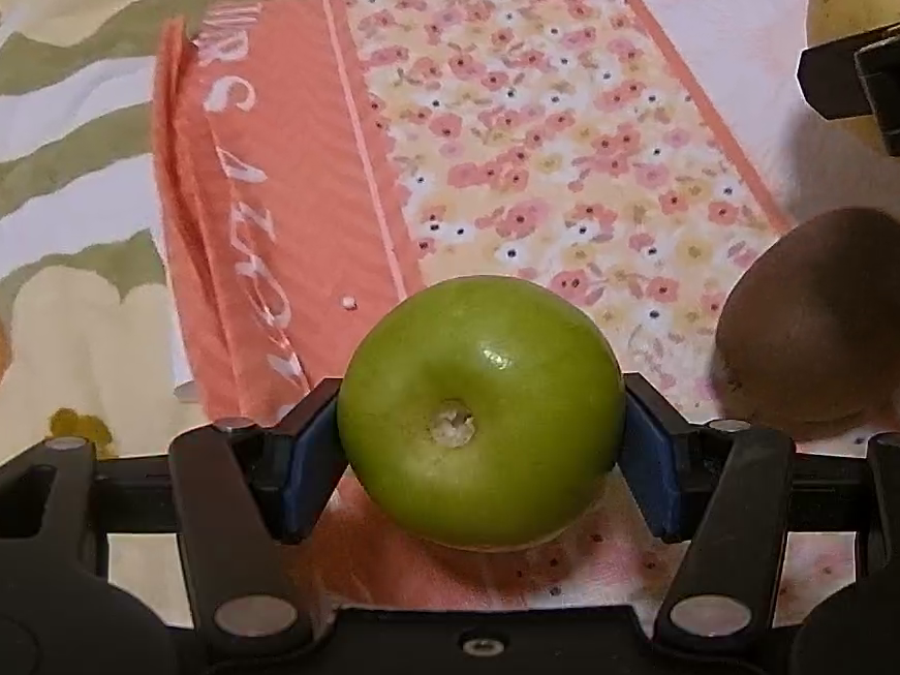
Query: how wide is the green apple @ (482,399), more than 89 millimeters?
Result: no
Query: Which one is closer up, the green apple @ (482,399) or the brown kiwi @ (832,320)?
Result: green apple
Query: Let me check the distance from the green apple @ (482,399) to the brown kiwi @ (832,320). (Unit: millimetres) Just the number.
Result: 93
